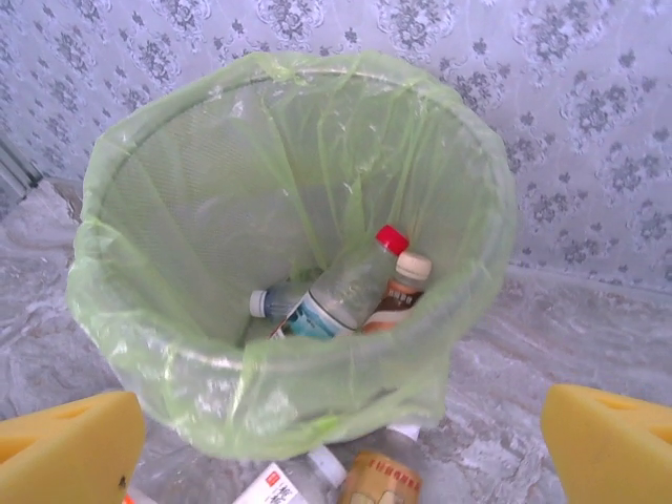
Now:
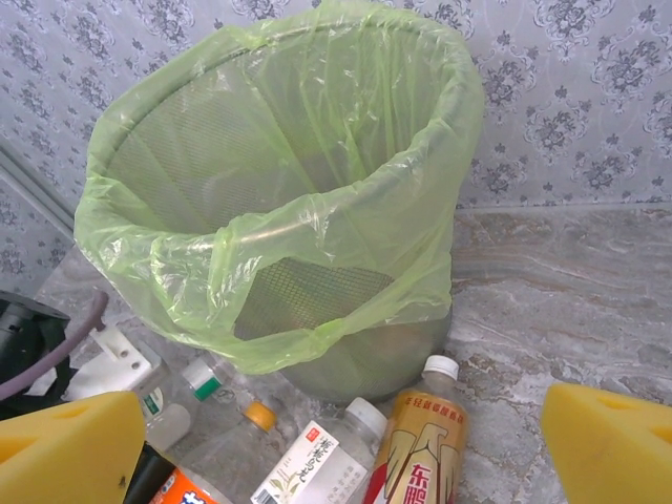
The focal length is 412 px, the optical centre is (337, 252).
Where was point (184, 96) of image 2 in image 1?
[194, 117]
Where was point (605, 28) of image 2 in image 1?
[621, 136]
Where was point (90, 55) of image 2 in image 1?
[78, 13]
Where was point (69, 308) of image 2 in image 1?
[11, 278]
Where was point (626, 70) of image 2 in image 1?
[627, 175]
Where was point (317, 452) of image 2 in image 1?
[275, 498]
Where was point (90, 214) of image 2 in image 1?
[91, 286]
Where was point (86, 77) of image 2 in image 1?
[68, 34]
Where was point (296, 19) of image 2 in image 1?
[332, 62]
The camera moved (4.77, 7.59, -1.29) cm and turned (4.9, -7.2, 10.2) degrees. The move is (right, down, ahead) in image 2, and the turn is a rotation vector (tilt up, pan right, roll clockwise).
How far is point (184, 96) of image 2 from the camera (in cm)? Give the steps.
Same point in image 1: (194, 117)
Lens distortion: small
With the camera's turn undone = (194, 117) rotated by (-4.9, 7.2, -10.2) degrees = (235, 180)
Shift in y = 180 - 96 = 84 px
Pixels from centre = 180 - 252 = -72 px
Depth = (focal length · move down - pixels from centre · move ahead) / shift = (412 · 7.59 - (-72) · (-1.29)) / 84 = (3127.08 - 92.88) / 84 = 3034.2 / 84 = 36.1 cm
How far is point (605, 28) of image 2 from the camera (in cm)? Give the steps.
Same point in image 1: (621, 136)
Lens distortion: small
With the camera's turn undone = (621, 136) rotated by (-4.9, 7.2, -10.2) degrees = (671, 108)
Shift in y = 108 - 28 = 80 px
Pixels from centre = 108 - 252 = -144 px
Depth = (focal length · move down - pixels from centre · move ahead) / shift = (412 · 7.59 - (-144) · (-1.29)) / 80 = (3127.08 - 185.76) / 80 = 2941.32 / 80 = 36.8 cm
